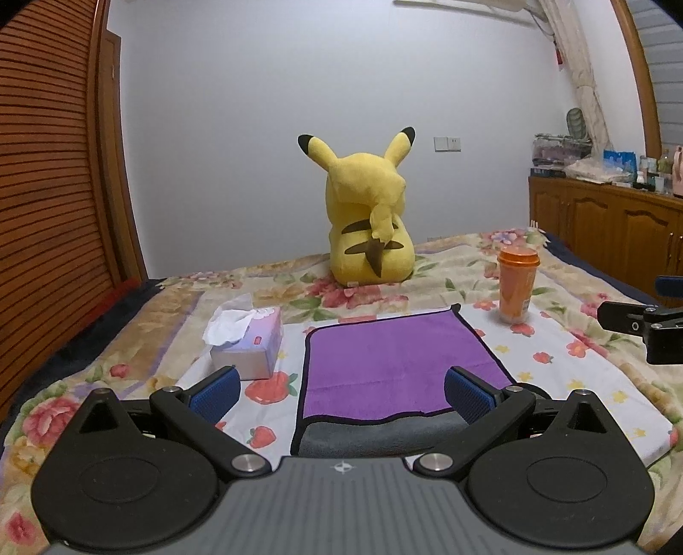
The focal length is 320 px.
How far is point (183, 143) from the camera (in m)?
1.53
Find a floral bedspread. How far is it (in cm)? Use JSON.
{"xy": [153, 351], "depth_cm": 56.5}
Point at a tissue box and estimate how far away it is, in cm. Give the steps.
Pixel: (252, 355)
Opposite edges: (244, 334), (272, 375)
Size in pixels = √((272 - 244)² + (375 - 334)²) = 50 px
Actual size ≈ 7.5 cm
Depth = focal length · actual size / size in pixels = 320 · 7.5 / 50 = 48.0 cm
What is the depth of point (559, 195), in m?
1.49
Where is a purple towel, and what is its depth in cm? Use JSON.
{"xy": [378, 369], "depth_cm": 45.9}
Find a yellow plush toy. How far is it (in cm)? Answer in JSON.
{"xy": [371, 245], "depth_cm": 77.6}
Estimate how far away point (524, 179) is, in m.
1.76
